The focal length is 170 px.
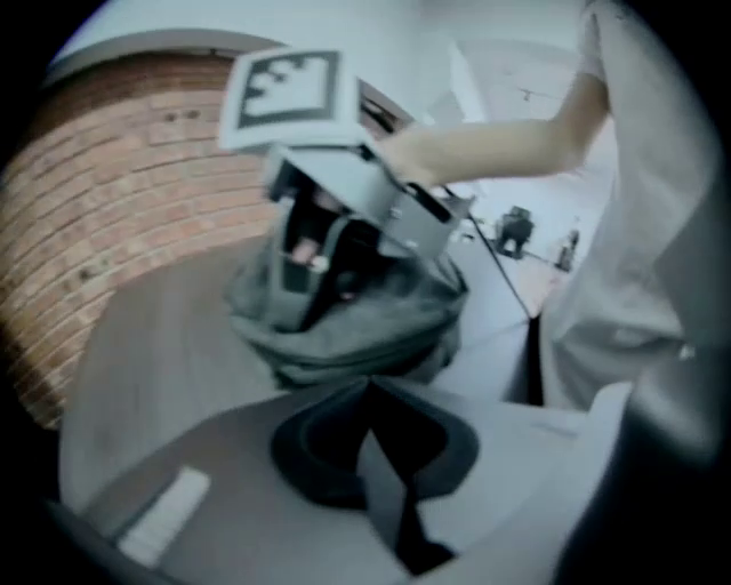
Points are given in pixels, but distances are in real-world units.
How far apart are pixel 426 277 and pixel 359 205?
129mm

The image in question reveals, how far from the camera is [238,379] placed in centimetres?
14.2

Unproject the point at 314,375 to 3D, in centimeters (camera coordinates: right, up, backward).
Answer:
(-3.9, -6.1, -11.9)

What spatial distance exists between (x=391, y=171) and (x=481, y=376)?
20.7cm

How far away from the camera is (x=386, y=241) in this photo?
4.17 inches

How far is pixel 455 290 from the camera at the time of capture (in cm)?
17.3

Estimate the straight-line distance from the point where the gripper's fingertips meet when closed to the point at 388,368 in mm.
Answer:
23

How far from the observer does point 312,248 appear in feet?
0.320

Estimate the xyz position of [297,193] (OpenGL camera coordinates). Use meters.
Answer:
(-0.037, 0.054, -0.081)

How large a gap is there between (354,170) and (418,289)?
13.5 centimetres

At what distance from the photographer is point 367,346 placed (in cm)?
12.7

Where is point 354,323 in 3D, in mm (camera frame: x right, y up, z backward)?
(-10, -26, -145)

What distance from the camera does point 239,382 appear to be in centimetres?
14.1

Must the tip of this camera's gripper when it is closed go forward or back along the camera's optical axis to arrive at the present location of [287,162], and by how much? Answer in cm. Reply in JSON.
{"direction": "back", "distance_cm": 4.8}

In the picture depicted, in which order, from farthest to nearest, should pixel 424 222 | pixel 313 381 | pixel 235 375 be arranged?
1. pixel 235 375
2. pixel 313 381
3. pixel 424 222

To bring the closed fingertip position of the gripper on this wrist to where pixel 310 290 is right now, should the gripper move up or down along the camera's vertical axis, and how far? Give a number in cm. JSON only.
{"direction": "up", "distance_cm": 5.5}

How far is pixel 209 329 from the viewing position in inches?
7.42

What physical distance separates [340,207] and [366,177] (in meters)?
0.027

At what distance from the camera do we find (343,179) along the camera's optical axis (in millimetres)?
64

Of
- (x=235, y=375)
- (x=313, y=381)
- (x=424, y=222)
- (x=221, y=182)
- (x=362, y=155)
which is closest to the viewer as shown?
(x=362, y=155)

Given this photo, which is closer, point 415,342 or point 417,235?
point 417,235

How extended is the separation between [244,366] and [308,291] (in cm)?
13.4

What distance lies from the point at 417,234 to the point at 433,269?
0.096 metres

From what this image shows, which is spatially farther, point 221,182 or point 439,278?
point 221,182

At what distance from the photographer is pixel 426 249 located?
4.16 inches

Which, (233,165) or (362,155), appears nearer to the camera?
(362,155)

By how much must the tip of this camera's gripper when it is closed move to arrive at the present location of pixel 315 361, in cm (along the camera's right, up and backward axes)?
(-4.5, 0.3, -1.0)
